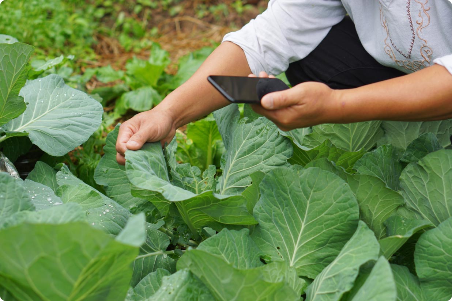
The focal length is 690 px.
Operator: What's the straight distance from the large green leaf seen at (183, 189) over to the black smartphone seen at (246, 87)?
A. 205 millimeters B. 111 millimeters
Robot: A.
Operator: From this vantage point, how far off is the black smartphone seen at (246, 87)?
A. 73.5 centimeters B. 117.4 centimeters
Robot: B.
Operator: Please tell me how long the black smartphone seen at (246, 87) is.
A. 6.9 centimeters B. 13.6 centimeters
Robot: B.
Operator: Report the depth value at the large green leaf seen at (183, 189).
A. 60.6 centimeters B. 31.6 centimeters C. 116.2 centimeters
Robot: C.
